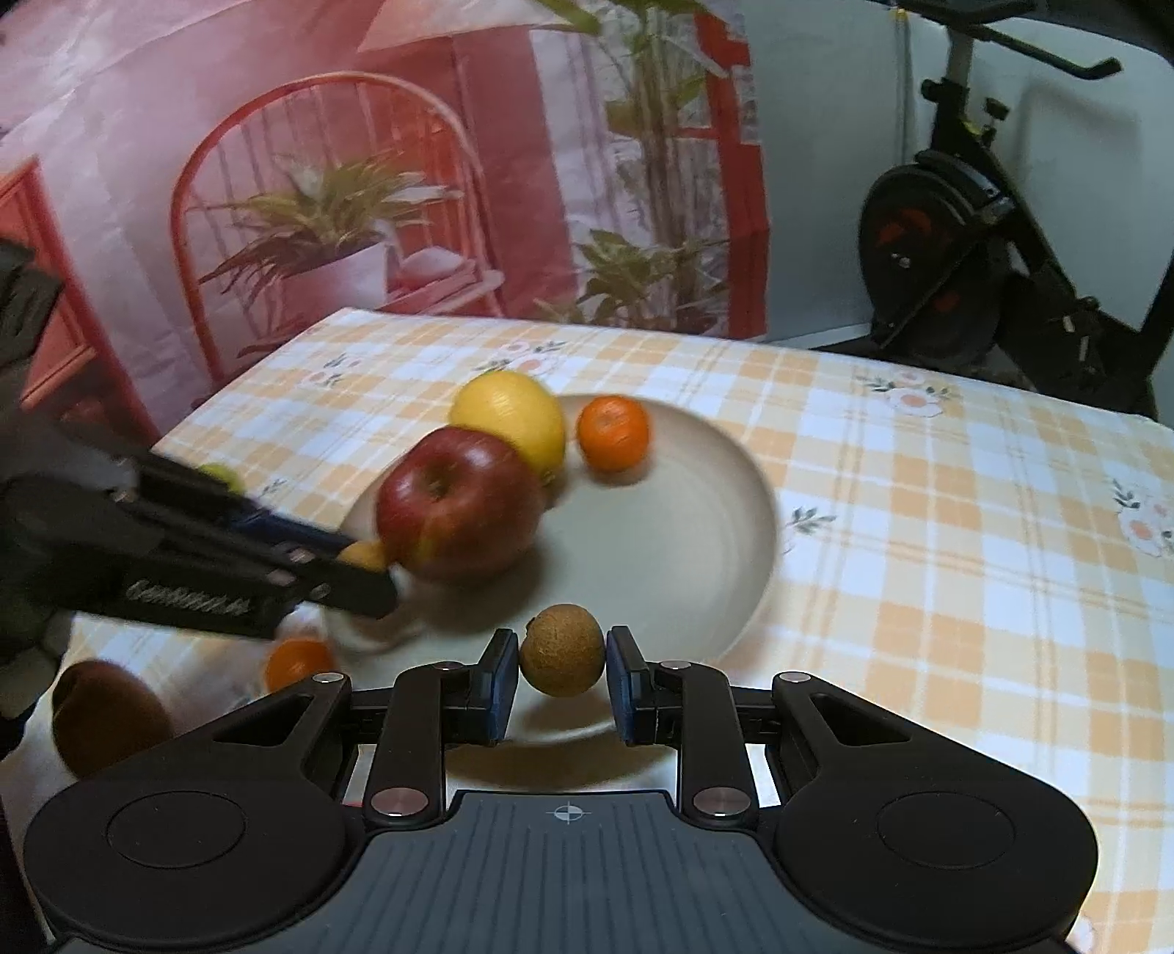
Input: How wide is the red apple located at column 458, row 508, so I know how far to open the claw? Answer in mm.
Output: 61 millimeters
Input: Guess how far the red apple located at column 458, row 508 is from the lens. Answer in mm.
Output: 194 millimeters
